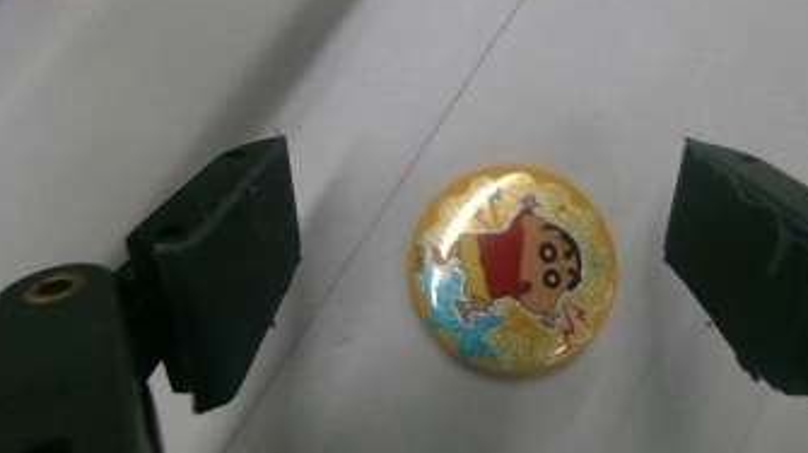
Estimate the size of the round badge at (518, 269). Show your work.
True span ~ 4.3 cm
Endpoints: (411, 269), (616, 269)
Span in the image = 616 - 411 = 205 px
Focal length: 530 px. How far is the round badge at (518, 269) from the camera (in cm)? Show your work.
Depth = focal length * true span / span in the image = 530 * 4.3 / 205 = 11.1 cm
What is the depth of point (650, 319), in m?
0.114
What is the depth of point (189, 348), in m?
0.071
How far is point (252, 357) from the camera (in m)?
0.084
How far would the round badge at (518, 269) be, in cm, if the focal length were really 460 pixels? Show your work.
Depth = focal length * true span / span in the image = 460 * 4.3 / 205 = 9.6 cm
